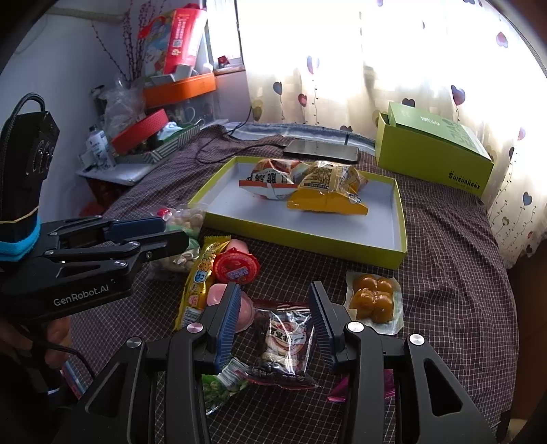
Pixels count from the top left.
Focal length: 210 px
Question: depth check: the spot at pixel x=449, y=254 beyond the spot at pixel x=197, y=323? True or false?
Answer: true

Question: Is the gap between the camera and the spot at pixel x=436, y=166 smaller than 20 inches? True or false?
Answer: true

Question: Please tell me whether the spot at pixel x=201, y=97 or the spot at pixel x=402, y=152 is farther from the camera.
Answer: spot at pixel x=201, y=97

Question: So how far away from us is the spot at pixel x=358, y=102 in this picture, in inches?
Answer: 19.8

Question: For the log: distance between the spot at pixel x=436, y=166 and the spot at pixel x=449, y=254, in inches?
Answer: 8.0

